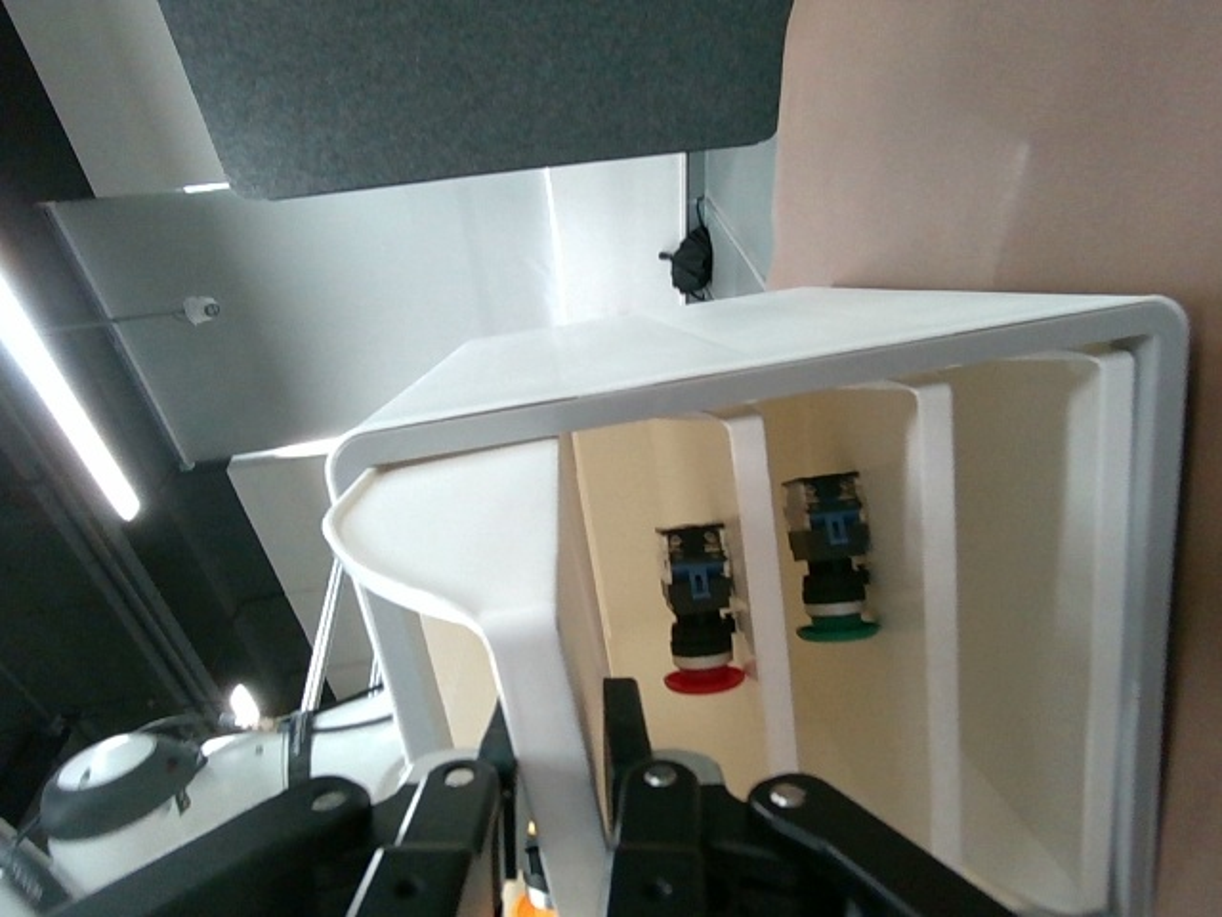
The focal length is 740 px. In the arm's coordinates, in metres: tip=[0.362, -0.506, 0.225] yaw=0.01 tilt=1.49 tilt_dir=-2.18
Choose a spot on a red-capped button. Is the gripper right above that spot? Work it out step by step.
Red-capped button: pixel (697, 621)
Where the gripper would land: right of the picture
Offset right in the picture ≈ -0.077 m
Offset up in the picture ≈ -0.163 m
Picture right, in the arm's axes = (cos(yaw), sin(yaw)) = (cos(0.01), sin(0.01)) = (1.000, 0.010)
Picture up, in the arm's axes = (-sin(yaw), cos(yaw)) = (-0.010, 1.000)
Move = offset right × picture right + offset up × picture up = -0.077 × (1.000, 0.010) + (-0.163) × (-0.010, 1.000) = (-0.075, -0.164) m
New position = tip + move = (0.362, -0.506) + (-0.075, -0.164) = (0.287, -0.670) m
Distance to move = √((-0.075)² + (-0.164)²) = 0.180 m
Lined up (within 0.02 m)? 0.180 ≥ 0.02, so no
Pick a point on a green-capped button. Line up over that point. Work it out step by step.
Green-capped button: pixel (833, 574)
Where the gripper would land: right of the picture
Offset right in the picture ≈ -0.086 m
Offset up in the picture ≈ -0.154 m
Picture right, in the arm's axes = (cos(yaw), sin(yaw)) = (cos(0.01), sin(0.01)) = (1.000, 0.010)
Picture up, in the arm's axes = (-sin(yaw), cos(yaw)) = (-0.010, 1.000)
Move = offset right × picture right + offset up × picture up = -0.086 × (1.000, 0.010) + (-0.154) × (-0.010, 1.000) = (-0.084, -0.155) m
New position = tip + move = (0.362, -0.506) + (-0.084, -0.155) = (0.278, -0.661) m
Distance to move = √((-0.084)² + (-0.155)²) = 0.176 m
Lined up before the move (within 0.02 m)? 0.176 ≥ 0.02, so no
